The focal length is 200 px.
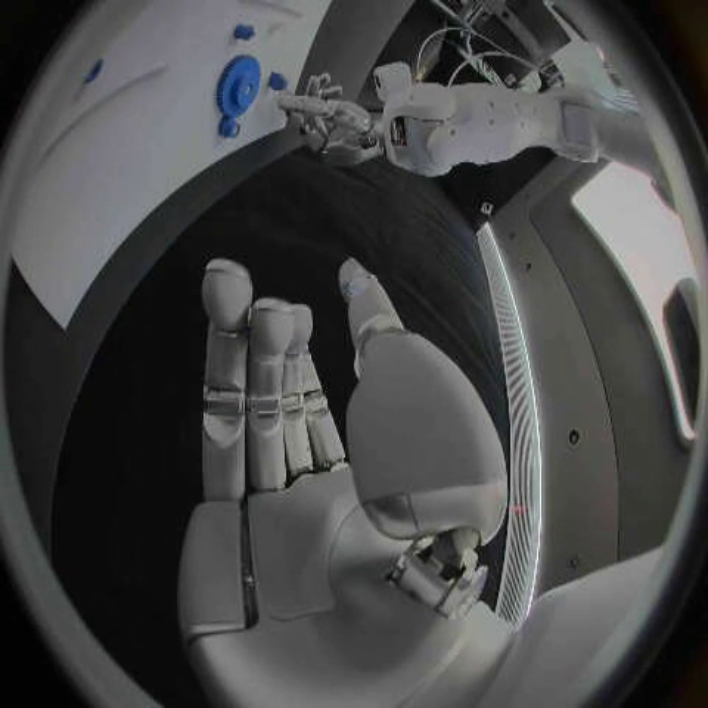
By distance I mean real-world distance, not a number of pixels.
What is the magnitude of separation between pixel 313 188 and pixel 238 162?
861 millimetres

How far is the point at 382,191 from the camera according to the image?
127.5 cm

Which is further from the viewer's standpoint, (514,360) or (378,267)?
(514,360)

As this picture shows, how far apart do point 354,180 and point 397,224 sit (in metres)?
0.379

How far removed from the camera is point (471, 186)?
75.98 inches

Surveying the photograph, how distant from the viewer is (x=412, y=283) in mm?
1132

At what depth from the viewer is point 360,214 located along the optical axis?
1066mm

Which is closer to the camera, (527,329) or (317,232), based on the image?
(317,232)

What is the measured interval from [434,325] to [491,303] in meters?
1.242

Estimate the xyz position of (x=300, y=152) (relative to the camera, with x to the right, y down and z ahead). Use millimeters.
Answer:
(-301, -1004, 975)

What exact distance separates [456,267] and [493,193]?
4.636 ft

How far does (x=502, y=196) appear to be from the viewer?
1781 millimetres

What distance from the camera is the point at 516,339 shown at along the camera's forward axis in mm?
1411

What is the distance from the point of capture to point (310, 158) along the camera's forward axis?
39.42 inches

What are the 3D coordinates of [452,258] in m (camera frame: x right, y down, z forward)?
(0.902, -0.667, 1.526)

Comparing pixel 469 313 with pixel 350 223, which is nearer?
pixel 350 223

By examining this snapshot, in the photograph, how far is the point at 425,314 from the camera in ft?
3.673

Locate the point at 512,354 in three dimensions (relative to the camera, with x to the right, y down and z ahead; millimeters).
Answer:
(1460, 4, 1420)

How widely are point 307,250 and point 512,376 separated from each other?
1753mm

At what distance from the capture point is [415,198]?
151.3 centimetres

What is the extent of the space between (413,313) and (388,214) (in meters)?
0.604
